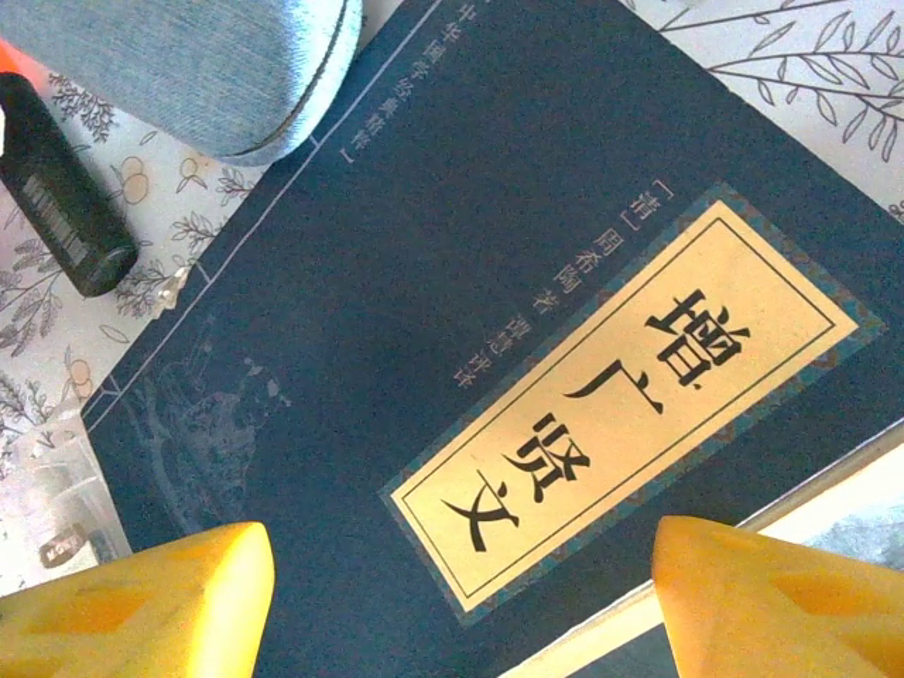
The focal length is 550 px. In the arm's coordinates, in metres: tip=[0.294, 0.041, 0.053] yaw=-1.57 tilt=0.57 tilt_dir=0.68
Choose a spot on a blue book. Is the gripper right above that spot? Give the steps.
Blue book: at (547, 304)
Where the gripper would land: (502, 509)
Error right in the image ≈ 0.010 m
Error up in the image ≈ 0.043 m
Image right, in the arm's axes = (cos(yaw), sin(yaw)) = (cos(-1.57), sin(-1.57)) = (0.001, -1.000)
Image up, in the arm's axes = (-sin(yaw), cos(yaw)) = (1.000, 0.001)
Move = error right × image right + error up × image up = 0.010 × (0.001, -1.000) + 0.043 × (1.000, 0.001) = (0.043, -0.010) m
Target = tip + move = (0.294, 0.041) + (0.043, -0.010) = (0.337, 0.031) m
Distance to move = √(0.043² + (-0.010)²) = 0.044 m
Lined up (within 0.02 m)? 0.044 ≥ 0.02, so no
